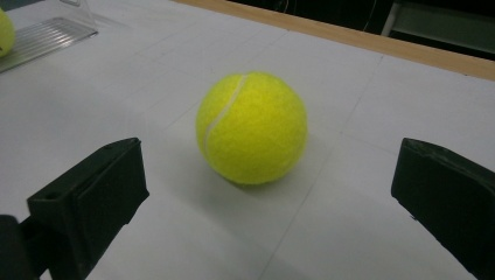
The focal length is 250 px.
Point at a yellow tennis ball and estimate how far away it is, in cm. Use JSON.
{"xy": [251, 121], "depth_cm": 12.3}
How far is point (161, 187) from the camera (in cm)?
16.4
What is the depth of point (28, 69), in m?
0.263
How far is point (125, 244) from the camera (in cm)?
13.9
